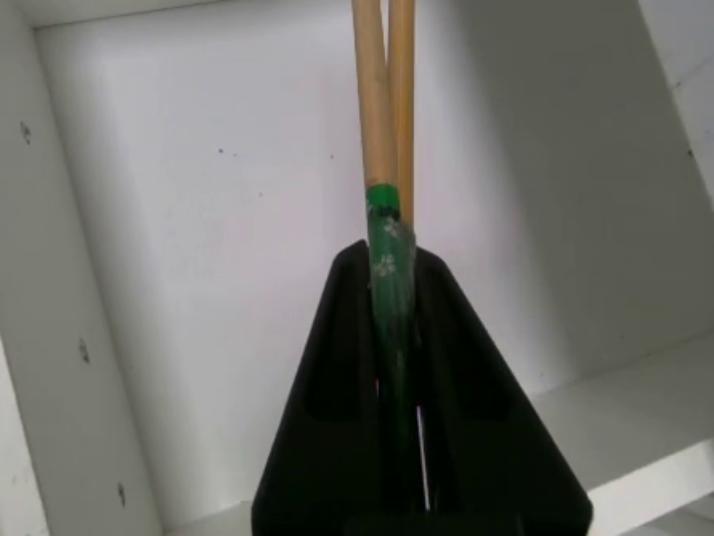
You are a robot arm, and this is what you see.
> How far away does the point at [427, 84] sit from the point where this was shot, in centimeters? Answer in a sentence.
The depth of the point at [427, 84] is 32.8 cm.
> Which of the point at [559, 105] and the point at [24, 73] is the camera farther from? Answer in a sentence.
Of the two, the point at [559, 105] and the point at [24, 73], the farther is the point at [559, 105].
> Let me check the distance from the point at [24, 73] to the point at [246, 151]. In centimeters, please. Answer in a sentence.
The actual distance between the point at [24, 73] and the point at [246, 151] is close to 11.4 cm.
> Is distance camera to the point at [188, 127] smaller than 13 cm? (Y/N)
N
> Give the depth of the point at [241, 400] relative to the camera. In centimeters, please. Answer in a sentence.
The depth of the point at [241, 400] is 28.6 cm.
